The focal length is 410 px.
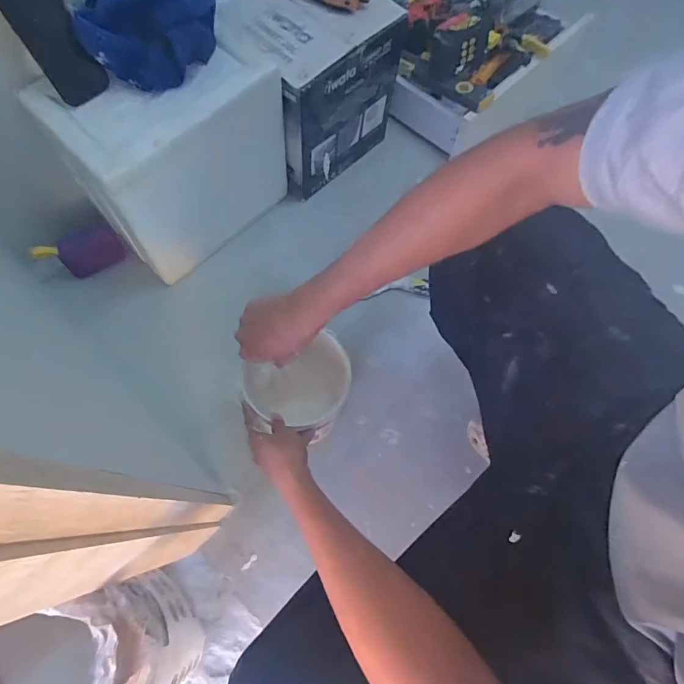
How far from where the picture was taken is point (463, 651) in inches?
12.38

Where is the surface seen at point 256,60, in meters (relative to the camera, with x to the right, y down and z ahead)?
(-0.150, -0.478, 0.735)

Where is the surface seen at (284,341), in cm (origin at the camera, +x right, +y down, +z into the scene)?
(-7.2, 0.1, 49.6)

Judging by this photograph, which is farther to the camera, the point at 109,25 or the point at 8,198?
the point at 8,198

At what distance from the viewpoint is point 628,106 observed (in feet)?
1.014

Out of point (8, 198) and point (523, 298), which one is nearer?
point (523, 298)

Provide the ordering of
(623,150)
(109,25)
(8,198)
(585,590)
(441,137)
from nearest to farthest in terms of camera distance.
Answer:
(623,150) < (585,590) < (109,25) < (8,198) < (441,137)

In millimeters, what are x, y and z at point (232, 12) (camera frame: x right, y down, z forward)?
(-204, -595, 784)

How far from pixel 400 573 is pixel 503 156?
390 millimetres

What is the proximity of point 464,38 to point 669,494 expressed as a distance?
0.916 m

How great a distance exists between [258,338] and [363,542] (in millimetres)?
265

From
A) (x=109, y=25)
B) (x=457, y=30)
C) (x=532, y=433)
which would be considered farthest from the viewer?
(x=457, y=30)

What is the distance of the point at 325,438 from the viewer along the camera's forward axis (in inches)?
30.82

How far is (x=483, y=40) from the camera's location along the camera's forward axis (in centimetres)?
91.3

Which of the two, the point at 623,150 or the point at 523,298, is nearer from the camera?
the point at 623,150

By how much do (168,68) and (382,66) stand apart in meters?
0.410

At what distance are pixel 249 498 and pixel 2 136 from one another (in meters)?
0.810

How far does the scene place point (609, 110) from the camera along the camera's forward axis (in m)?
0.321

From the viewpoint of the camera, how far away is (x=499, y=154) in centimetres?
39.1

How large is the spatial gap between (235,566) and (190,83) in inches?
32.64

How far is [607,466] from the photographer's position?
16.79 inches

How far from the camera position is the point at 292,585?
679 millimetres

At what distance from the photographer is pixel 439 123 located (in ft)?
3.297
